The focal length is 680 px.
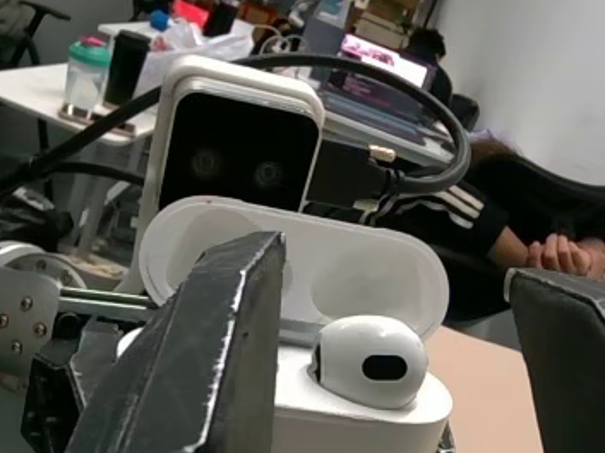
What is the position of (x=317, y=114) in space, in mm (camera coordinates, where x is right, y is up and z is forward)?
(5, 31, 189)

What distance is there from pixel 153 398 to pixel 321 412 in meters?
0.061

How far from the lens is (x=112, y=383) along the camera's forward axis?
0.065m

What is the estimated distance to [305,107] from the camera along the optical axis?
18.6 cm

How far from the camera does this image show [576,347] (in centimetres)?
7.4

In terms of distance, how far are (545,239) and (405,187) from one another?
902mm

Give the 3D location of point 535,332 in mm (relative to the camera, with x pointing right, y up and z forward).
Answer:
(31, -14, 88)

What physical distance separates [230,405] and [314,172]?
14.6 cm

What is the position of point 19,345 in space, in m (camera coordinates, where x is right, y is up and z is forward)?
(-0.107, -0.045, 0.264)

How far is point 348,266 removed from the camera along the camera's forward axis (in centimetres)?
16.1

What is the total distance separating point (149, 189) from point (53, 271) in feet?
0.316

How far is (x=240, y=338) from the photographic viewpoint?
0.066 metres

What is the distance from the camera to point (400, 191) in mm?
216

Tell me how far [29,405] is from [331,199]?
10.4cm

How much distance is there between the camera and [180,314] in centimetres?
7.0

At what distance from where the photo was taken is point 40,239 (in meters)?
0.292

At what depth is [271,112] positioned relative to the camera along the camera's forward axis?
18.4cm
